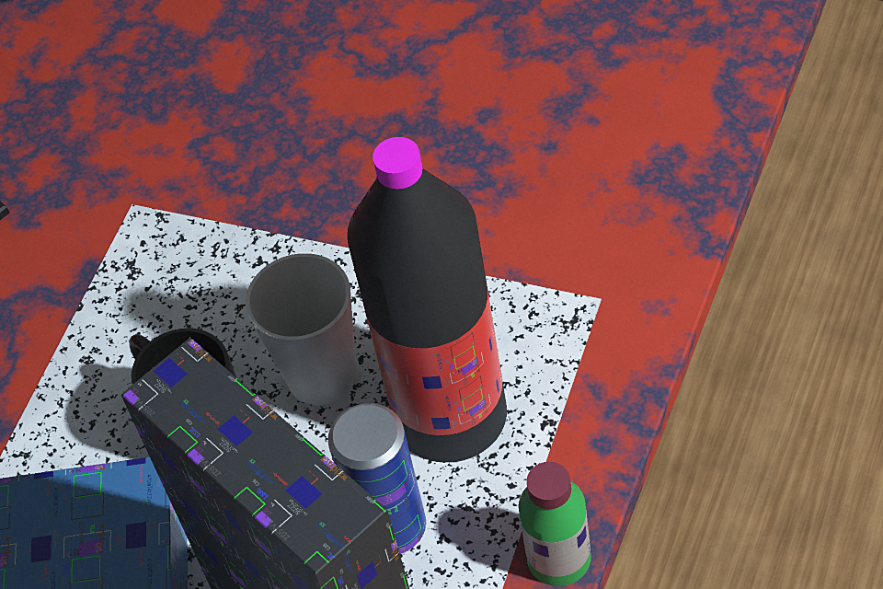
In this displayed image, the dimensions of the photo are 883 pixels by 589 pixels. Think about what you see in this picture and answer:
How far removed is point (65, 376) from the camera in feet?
5.025

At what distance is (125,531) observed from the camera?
1.375 meters

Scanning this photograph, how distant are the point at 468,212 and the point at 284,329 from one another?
26.3cm

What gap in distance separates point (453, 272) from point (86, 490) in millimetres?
339

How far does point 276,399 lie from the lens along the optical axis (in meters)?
1.495

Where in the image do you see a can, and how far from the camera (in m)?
[381, 466], 1.298 m

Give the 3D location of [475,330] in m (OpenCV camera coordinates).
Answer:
(0.024, 0.025, 1.331)

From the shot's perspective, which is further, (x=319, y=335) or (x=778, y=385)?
(x=778, y=385)

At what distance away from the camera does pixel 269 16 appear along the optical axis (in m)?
1.743

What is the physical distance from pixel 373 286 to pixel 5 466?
1.276 feet

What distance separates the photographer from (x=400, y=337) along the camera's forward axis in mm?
1313

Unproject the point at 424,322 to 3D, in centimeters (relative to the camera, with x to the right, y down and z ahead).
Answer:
(-1.2, 1.9, 129.4)

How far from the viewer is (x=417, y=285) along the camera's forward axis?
4.132 feet

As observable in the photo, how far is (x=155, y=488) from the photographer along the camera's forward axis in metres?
1.394

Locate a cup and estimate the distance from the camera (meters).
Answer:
[302,310], 1.481 meters

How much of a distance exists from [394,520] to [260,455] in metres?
0.272

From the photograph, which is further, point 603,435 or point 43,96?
point 43,96

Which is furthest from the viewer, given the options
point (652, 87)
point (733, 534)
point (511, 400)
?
point (733, 534)

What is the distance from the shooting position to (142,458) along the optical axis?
1.410 metres
